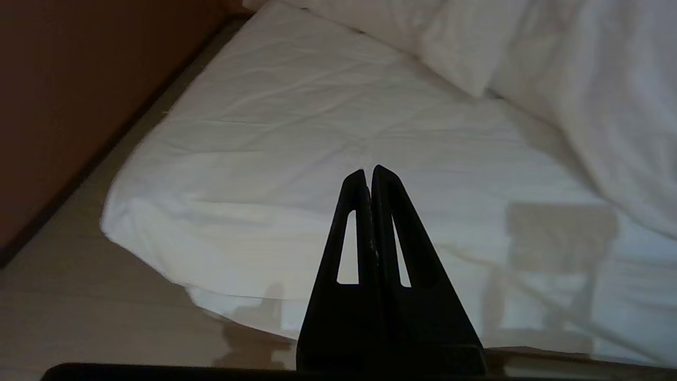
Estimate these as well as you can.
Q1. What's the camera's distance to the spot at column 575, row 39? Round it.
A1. 40 centimeters

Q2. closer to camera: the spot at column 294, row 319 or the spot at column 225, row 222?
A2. The spot at column 225, row 222

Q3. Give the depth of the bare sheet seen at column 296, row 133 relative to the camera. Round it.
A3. 52 centimeters

